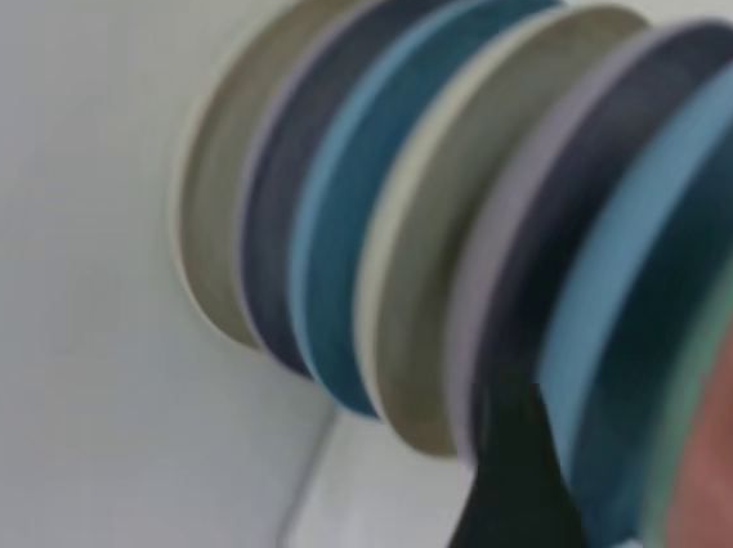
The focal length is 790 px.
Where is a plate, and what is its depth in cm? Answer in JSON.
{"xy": [479, 120], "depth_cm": 26.6}
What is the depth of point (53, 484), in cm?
33.9
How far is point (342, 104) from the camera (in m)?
0.300
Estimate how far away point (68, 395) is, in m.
0.330
